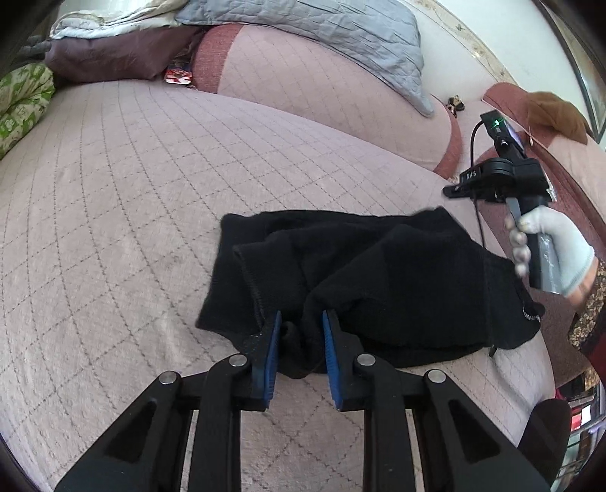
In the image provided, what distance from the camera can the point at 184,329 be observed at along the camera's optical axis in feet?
0.40

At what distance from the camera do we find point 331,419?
0.380ft

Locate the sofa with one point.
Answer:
(113, 171)

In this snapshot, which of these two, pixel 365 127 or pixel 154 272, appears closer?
pixel 154 272

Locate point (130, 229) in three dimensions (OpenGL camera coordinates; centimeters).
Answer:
(-13.0, 1.8, -14.1)

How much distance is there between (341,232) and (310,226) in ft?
0.09

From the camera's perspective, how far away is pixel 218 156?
23.5 cm

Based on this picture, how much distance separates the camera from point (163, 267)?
0.14 m

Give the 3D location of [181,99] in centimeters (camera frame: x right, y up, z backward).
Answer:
(-21.5, 27.7, -30.9)

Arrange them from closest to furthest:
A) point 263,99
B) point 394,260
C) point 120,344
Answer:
1. point 120,344
2. point 394,260
3. point 263,99

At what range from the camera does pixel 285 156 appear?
0.928 feet

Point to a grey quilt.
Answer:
[340, 30]

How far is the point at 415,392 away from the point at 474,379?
0.21 meters

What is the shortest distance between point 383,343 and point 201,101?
17.43 inches

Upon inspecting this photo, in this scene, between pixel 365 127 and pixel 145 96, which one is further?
pixel 365 127

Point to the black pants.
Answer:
(378, 279)

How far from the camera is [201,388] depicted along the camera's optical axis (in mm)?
64

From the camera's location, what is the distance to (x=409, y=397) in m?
0.06

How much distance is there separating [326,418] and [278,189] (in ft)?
0.69

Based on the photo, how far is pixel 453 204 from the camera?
460 millimetres
